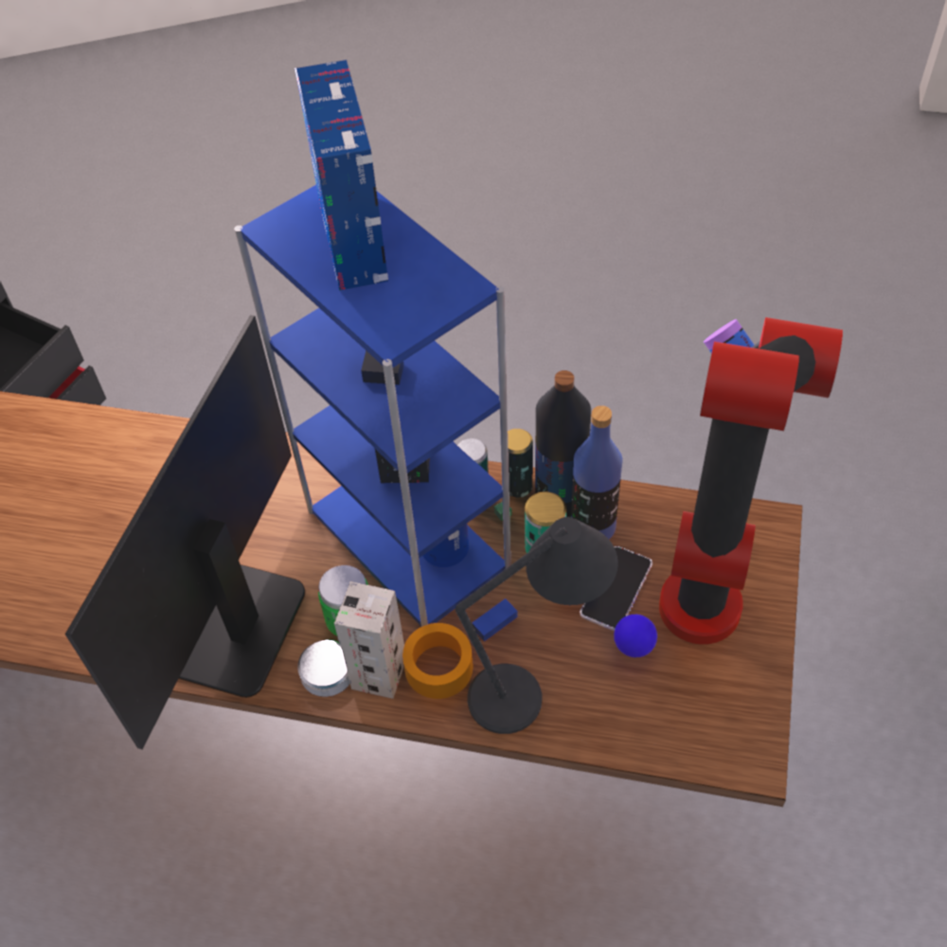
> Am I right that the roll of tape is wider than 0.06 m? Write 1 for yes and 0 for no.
1
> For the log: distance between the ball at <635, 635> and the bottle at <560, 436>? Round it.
0.3 m
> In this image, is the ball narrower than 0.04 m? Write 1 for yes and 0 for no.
0
